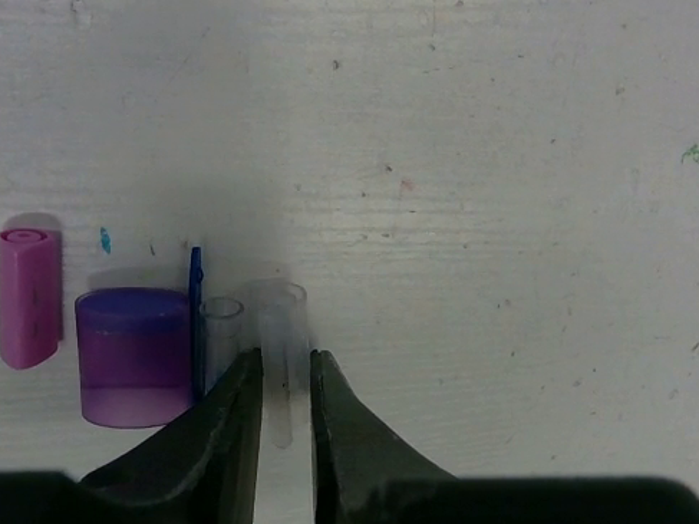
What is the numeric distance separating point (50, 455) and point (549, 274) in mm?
148

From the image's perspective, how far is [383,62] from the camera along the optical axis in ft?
0.423

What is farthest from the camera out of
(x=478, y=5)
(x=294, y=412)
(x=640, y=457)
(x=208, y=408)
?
(x=640, y=457)

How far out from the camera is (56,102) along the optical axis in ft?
0.376

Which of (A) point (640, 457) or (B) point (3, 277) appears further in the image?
(A) point (640, 457)

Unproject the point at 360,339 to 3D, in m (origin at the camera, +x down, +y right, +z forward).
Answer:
(0.022, 0.003, 0.156)

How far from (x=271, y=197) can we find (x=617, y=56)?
0.094 meters

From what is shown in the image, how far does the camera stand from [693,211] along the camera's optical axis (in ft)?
0.554

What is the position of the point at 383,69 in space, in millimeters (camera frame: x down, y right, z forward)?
(-44, 8, 130)

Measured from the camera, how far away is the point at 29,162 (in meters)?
0.118

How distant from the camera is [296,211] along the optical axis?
0.137 meters

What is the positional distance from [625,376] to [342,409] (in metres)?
0.129

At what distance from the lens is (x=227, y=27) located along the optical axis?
0.386 feet

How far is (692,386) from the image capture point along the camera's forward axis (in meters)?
0.199

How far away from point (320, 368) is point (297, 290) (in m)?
0.026

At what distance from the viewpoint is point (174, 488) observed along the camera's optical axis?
0.211ft

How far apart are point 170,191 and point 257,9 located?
0.145 ft

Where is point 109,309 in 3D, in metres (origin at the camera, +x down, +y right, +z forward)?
(0.011, -0.055, 0.125)

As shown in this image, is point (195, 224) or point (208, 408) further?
point (195, 224)

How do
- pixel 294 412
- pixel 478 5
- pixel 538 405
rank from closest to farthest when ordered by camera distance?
pixel 478 5 < pixel 294 412 < pixel 538 405

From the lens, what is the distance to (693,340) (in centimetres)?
19.0

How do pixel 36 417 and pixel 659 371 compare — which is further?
pixel 659 371
